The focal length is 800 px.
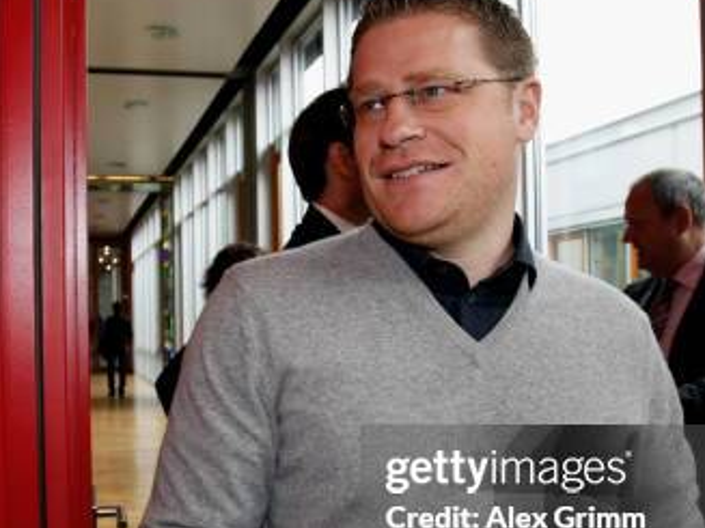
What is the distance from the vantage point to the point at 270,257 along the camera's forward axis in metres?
1.08

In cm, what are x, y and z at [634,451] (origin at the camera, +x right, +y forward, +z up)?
(36, 107, -24)

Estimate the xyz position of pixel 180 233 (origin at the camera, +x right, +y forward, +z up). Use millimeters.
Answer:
(-2775, 12758, 488)

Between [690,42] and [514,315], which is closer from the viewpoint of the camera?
[514,315]

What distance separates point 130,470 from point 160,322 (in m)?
7.75

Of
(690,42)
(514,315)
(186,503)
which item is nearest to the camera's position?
(186,503)

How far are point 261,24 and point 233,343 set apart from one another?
625 cm

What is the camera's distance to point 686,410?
2000 mm

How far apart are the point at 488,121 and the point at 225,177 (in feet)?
27.6

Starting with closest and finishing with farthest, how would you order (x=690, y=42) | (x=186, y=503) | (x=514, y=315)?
(x=186, y=503)
(x=514, y=315)
(x=690, y=42)

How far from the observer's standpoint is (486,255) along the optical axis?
1.14m

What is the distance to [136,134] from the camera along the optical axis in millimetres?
10448

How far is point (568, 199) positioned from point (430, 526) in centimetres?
261

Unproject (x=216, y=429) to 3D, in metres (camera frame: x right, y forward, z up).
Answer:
(-0.15, 0.88, -0.19)

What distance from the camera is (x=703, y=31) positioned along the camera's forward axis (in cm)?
251

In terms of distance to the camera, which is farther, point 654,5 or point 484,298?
point 654,5

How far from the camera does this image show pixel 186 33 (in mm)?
6871

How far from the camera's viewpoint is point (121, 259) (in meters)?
21.0

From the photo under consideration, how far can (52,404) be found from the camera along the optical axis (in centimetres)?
84

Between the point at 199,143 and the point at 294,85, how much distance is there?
4.14 meters

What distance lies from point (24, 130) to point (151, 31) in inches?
249

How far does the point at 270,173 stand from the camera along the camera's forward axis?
743 cm

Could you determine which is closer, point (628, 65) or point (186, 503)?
point (186, 503)
